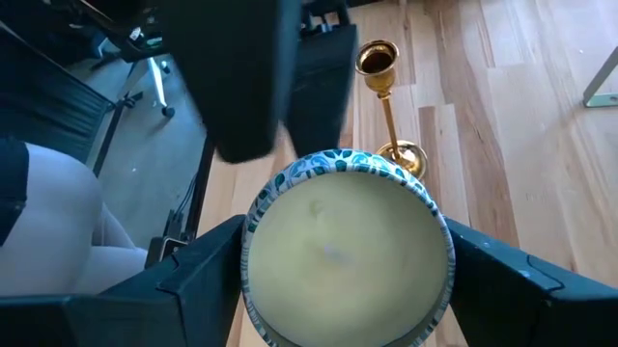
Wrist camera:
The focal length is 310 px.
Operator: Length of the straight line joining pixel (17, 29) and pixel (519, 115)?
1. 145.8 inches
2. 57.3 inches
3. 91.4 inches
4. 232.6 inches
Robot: 3
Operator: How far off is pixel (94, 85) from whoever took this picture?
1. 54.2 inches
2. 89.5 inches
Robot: 2
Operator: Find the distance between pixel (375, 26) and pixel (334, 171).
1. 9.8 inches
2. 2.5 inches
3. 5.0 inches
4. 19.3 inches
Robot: 4
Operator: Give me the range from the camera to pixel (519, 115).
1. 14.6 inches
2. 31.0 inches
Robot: 1
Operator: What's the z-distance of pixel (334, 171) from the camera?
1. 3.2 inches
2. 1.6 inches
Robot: 1
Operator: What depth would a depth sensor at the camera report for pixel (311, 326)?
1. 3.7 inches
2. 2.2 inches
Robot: 1
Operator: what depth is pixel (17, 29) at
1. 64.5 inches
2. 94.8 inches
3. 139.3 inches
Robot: 1
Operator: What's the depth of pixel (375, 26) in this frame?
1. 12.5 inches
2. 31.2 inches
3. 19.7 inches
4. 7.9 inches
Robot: 3
